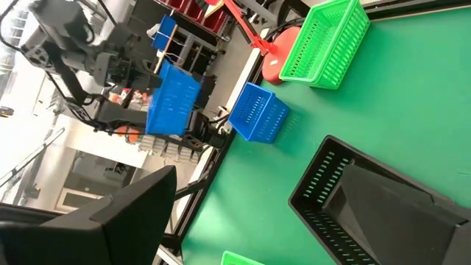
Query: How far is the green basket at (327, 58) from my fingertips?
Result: approximately 32.8 cm
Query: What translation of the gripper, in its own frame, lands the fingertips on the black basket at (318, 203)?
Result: right 10.5 cm, down 15.6 cm, forward 18.7 cm
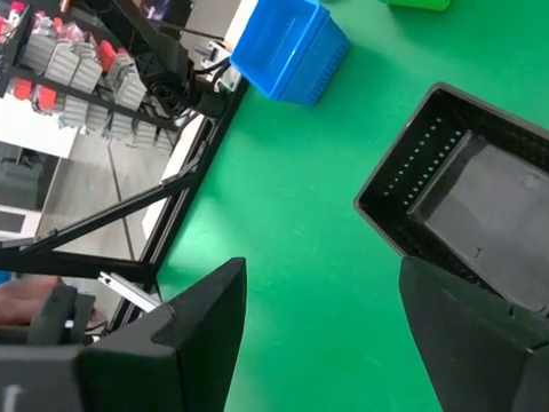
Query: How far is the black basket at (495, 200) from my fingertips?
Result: approximately 22.1 cm
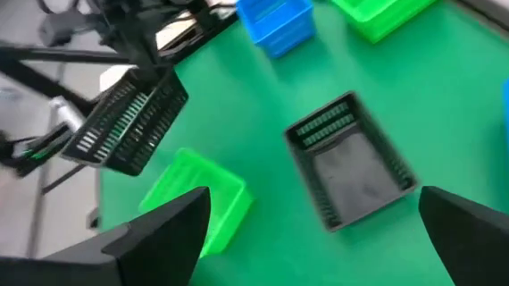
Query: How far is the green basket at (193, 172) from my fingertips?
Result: approximately 41.0 cm
